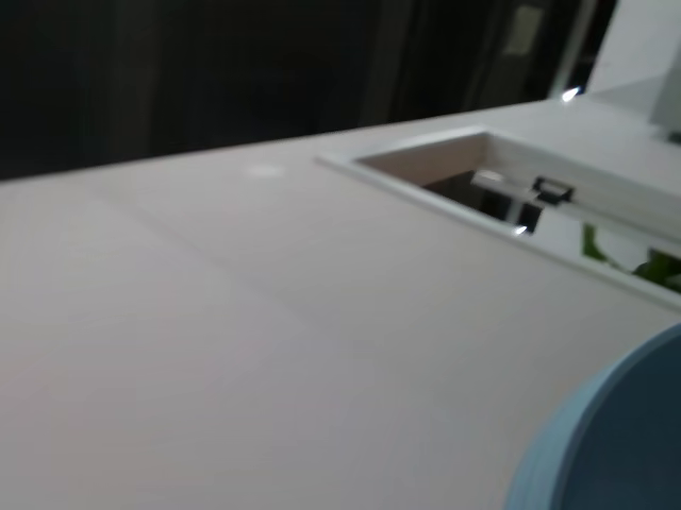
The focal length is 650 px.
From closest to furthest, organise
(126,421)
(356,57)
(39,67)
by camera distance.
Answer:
(126,421) < (39,67) < (356,57)

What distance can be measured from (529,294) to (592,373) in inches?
8.38

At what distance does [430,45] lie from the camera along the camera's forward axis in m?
5.08

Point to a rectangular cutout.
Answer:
[480,186]

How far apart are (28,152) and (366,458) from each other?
99.55 inches

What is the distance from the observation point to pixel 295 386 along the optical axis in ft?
2.44

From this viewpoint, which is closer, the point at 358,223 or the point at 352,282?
the point at 352,282

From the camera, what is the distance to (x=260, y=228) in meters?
1.13

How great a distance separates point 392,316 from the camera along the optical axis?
934mm

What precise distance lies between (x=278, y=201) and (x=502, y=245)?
447mm

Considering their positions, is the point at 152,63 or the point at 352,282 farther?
the point at 152,63

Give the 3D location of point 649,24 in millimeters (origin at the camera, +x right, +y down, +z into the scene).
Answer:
(1797, -1328, 3717)

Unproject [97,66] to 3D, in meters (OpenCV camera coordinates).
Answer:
(-1.041, -0.848, 2.889)

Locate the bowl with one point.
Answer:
(612, 446)

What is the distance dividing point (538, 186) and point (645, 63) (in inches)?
85.46

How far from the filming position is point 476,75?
571.2 centimetres

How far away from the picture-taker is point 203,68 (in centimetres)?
341.9

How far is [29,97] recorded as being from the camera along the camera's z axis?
2.66 meters

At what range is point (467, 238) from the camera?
1.27 metres
